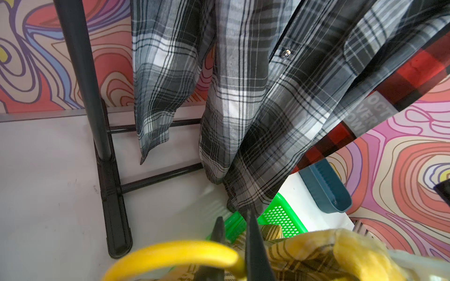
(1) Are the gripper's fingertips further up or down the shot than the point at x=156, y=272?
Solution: up
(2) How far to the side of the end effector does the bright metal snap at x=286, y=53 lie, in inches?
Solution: 3 inches to the right
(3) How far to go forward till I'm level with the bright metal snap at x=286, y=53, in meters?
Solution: 0.20 meters
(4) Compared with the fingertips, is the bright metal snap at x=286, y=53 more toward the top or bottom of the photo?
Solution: top
